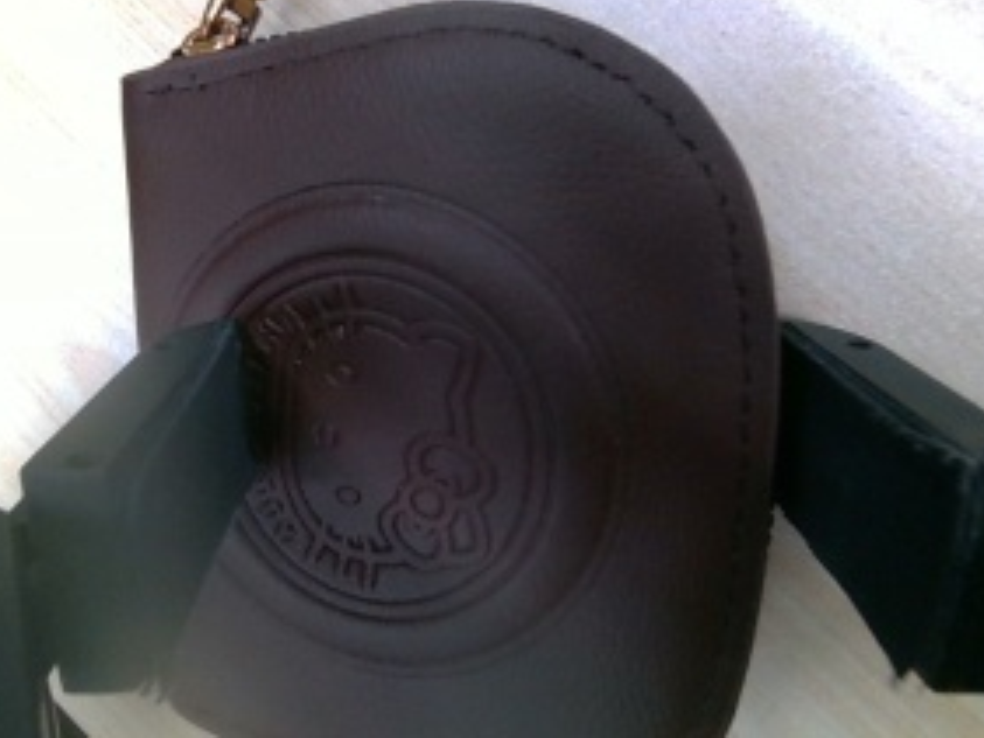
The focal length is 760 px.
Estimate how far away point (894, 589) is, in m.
0.068
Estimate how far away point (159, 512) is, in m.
0.068
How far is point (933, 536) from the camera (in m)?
0.063
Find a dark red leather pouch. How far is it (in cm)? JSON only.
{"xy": [439, 190], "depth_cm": 8.6}
